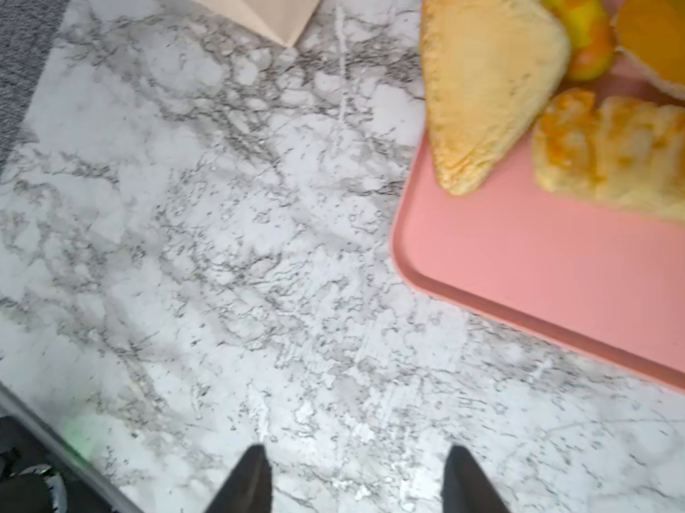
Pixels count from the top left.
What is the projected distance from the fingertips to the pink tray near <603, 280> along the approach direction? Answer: 17.7 cm
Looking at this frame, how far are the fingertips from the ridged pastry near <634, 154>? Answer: 23.7 cm
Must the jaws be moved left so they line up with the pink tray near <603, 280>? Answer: No
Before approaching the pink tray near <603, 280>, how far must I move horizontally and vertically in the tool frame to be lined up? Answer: Right 15.8 cm, down 7.8 cm
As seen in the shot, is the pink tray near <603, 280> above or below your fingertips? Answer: Above
